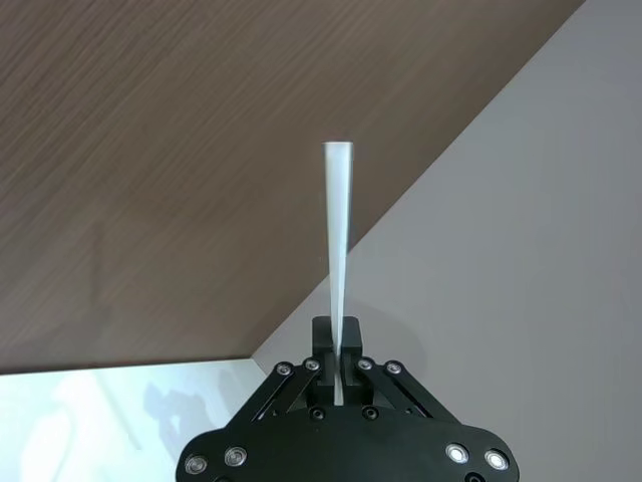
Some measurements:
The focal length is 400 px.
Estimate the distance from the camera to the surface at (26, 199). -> 10.1 in
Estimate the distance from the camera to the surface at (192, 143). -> 12.7 in
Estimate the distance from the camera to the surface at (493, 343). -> 23.1 in
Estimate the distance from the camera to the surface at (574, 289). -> 21.8 in
